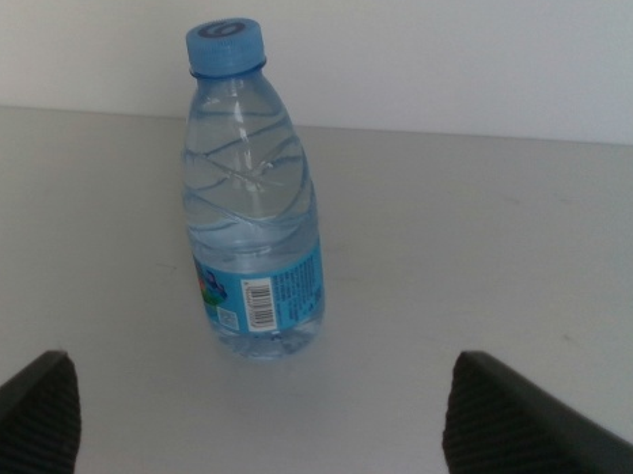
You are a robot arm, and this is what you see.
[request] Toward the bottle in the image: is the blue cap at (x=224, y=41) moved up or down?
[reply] Down.
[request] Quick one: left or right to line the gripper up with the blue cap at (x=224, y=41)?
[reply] Left.
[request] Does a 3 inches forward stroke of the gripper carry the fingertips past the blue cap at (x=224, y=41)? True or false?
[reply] False.
